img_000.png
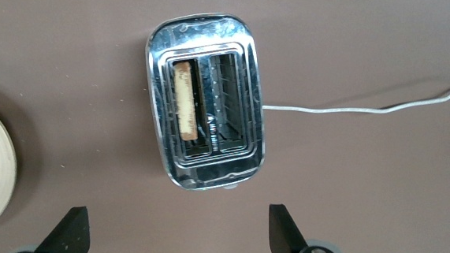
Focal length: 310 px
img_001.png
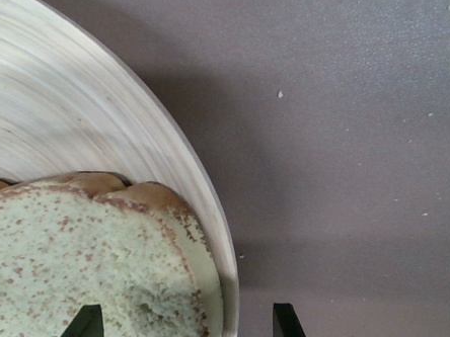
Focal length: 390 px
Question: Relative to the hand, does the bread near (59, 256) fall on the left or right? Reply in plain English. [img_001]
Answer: Left, as far as I can tell.

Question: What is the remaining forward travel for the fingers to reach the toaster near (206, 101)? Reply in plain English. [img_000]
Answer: About 26.6 centimetres, forward only.

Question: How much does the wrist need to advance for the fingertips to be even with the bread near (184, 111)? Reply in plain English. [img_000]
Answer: 26.6 centimetres forward.

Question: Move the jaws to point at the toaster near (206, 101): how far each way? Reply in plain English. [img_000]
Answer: The move is 2.2 centimetres to the right and 2.6 centimetres up.

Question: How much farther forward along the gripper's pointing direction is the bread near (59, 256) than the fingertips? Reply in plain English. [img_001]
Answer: Around 1.2 centimetres forward.

